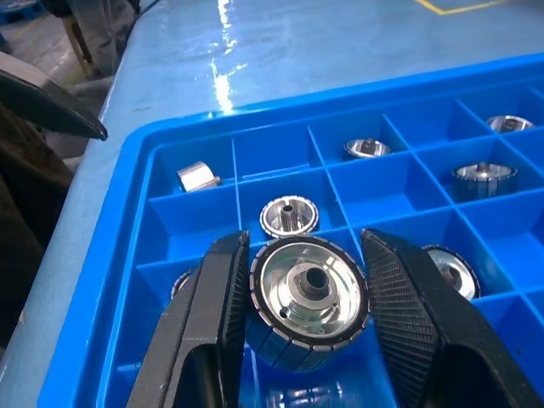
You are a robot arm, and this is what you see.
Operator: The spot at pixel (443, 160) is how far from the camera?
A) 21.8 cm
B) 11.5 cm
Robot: A) 21.8 cm
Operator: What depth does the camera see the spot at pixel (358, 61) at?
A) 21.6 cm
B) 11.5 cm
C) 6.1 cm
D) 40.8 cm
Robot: D) 40.8 cm
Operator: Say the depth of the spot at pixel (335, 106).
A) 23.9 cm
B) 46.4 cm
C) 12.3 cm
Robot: A) 23.9 cm
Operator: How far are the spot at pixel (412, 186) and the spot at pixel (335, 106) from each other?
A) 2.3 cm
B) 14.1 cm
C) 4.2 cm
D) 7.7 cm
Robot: D) 7.7 cm
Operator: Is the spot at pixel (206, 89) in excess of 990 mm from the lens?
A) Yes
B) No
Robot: B) No
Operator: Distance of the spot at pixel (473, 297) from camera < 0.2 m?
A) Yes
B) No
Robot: A) Yes
